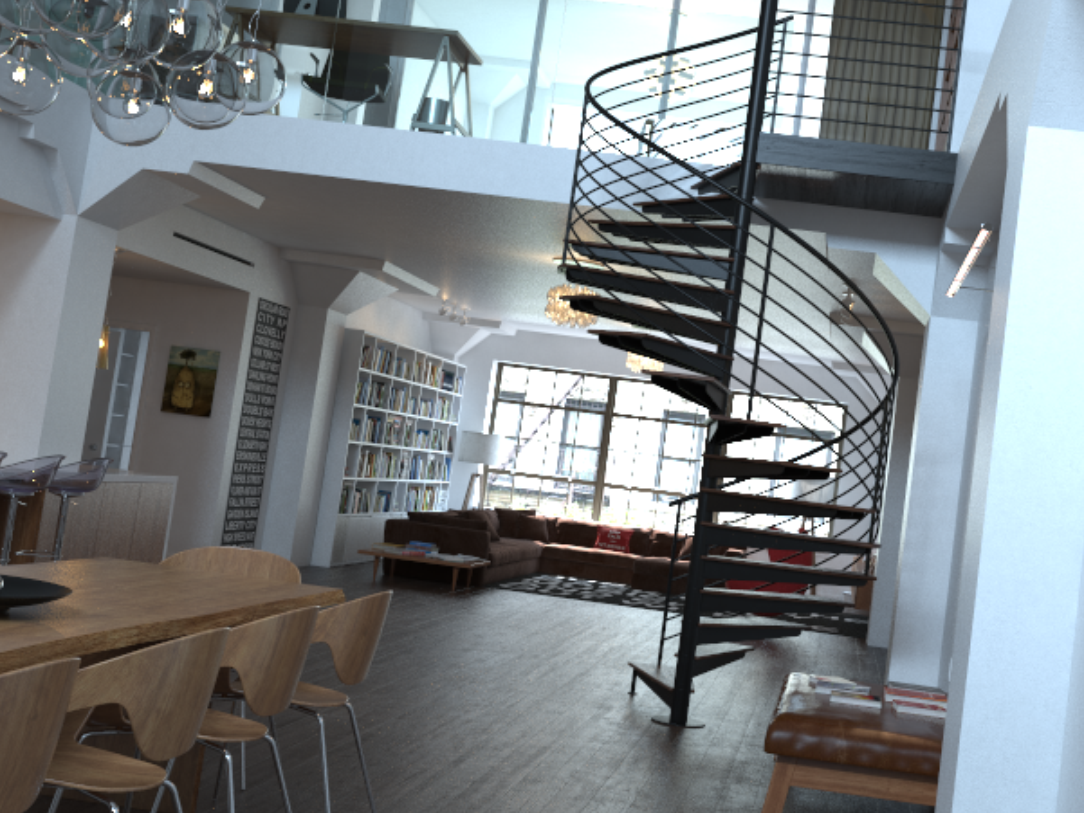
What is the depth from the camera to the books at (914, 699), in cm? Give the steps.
Opposite edges: (883, 696), (946, 704)
Physical size across the line of sight ≈ 29.3 cm
Size in pixels = √((946 − 883)² + (704 − 696)²) = 64 px
Focal length ≈ 1600 px
Distance = focal length × physical size ÷ size in pixels = 1600 × 29.3 ÷ 64 = 732.5 cm
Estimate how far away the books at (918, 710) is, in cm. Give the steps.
Opposite edges: (892, 707), (945, 712)
Physical size across the line of sight ≈ 23.4 cm
Size in pixels = √((945 − 892)² + (712 − 707)²) = 53 px
Distance = focal length × physical size ÷ size in pixels = 1600 × 23.4 ÷ 53 = 706.4 cm
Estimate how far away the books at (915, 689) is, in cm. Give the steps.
Opposite edges: (884, 689), (945, 692)
Physical size across the line of sight ≈ 29.7 cm
Size in pixels = √((945 − 884)² + (692 − 689)²) = 61 px
Distance = focal length × physical size ÷ size in pixels = 1600 × 29.7 ÷ 61 = 779.0 cm
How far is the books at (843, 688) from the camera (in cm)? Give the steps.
Opposite edges: (815, 685), (870, 689)
Physical size across the line of sight ≈ 25.4 cm
Size in pixels = √((870 − 815)² + (689 − 685)²) = 55 px
Distance = focal length × physical size ÷ size in pixels = 1600 × 25.4 ÷ 55 = 738.9 cm
